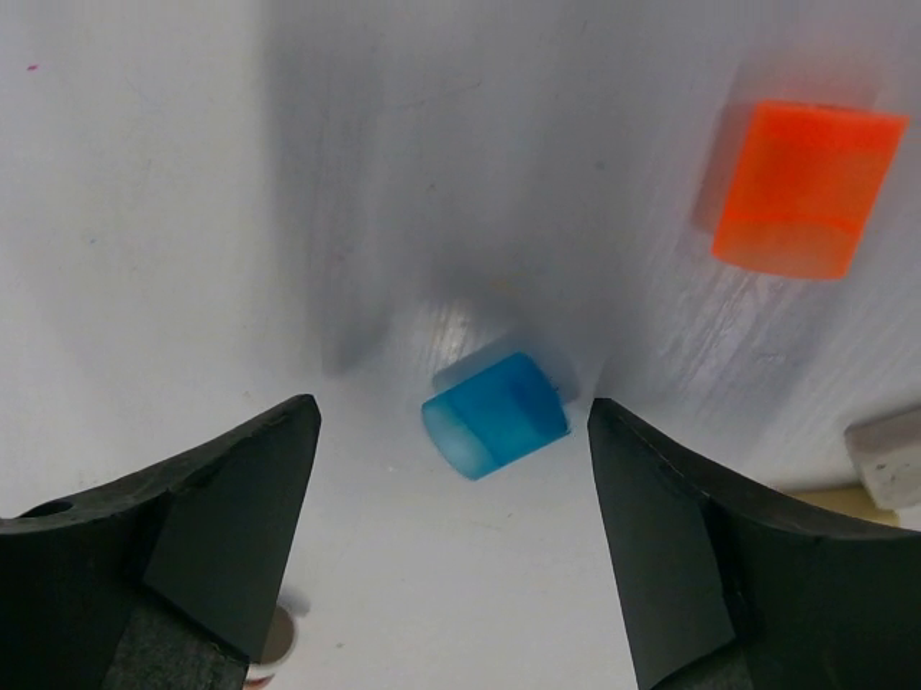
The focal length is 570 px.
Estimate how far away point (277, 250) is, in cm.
13.9
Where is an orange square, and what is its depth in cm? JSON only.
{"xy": [813, 161], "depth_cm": 10.3}
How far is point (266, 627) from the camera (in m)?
0.119
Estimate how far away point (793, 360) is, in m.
0.134
